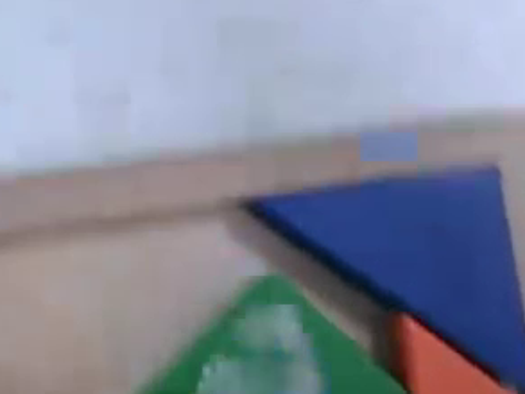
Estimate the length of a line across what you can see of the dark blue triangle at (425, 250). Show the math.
Actual span: about 2.9 cm
Opposite edges: (388, 307), (481, 167)
Span in the image = sqrt((481 - 388)^2 + (307 - 167)^2) = 168 px
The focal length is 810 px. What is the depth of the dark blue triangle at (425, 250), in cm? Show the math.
Depth = focal length * actual span / span in the image = 810 * 2.9 / 168 = 14.0 cm
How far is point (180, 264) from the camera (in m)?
0.134
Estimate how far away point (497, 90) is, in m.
0.146
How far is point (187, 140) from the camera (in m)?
0.139
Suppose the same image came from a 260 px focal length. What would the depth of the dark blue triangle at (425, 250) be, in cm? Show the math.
Depth = focal length * actual span / span in the image = 260 * 2.9 / 168 = 4.5 cm
